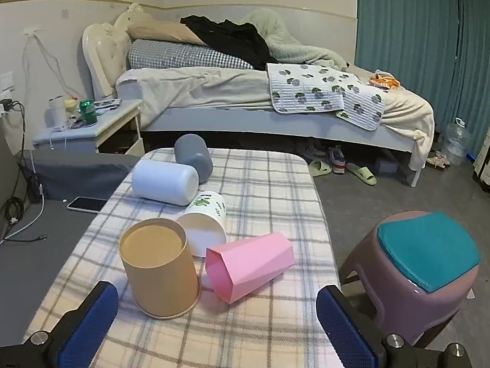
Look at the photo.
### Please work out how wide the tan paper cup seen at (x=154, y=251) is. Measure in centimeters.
6.9 cm.

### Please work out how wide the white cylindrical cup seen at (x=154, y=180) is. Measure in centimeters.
6.7 cm.

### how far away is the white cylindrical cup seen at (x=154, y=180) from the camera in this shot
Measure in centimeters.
41.4 cm.

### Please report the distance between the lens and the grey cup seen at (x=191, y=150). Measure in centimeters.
47.9 cm.

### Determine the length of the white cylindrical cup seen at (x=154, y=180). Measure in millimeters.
117 mm.

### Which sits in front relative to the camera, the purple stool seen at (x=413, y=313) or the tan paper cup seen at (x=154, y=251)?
The tan paper cup.

